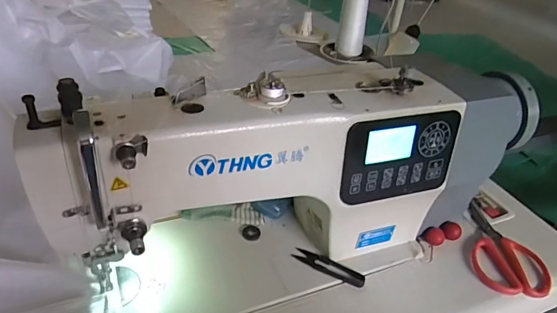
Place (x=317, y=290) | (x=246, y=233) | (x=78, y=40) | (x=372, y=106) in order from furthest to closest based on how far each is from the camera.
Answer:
(x=78, y=40)
(x=246, y=233)
(x=317, y=290)
(x=372, y=106)

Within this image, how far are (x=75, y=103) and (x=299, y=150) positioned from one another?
215 millimetres

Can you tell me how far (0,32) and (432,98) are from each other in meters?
1.136

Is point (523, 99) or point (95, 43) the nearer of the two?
point (523, 99)

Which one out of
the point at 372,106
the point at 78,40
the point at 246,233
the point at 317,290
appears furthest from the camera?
the point at 78,40

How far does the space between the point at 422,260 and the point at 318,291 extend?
6.32 inches

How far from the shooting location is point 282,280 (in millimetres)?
539

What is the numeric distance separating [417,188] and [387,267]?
12.5 cm

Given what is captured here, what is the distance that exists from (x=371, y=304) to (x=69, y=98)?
1.340ft

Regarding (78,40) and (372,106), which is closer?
(372,106)

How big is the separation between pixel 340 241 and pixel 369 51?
53.7cm

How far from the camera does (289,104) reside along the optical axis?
0.439 metres

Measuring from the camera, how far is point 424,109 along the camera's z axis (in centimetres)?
47.3

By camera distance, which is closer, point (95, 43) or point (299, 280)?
point (299, 280)

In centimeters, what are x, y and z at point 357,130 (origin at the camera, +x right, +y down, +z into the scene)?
(8.4, -2.7, 44.9)

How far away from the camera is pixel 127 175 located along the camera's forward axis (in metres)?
0.379

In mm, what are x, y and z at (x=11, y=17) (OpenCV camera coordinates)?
(-696, -361, 1104)

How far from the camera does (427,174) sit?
20.41 inches

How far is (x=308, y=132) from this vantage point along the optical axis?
434 mm

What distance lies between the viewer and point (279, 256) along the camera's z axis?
0.567 meters

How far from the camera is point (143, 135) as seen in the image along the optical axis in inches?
14.26

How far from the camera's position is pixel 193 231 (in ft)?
1.956

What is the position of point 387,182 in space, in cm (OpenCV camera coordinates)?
(12.8, 3.0, 49.7)
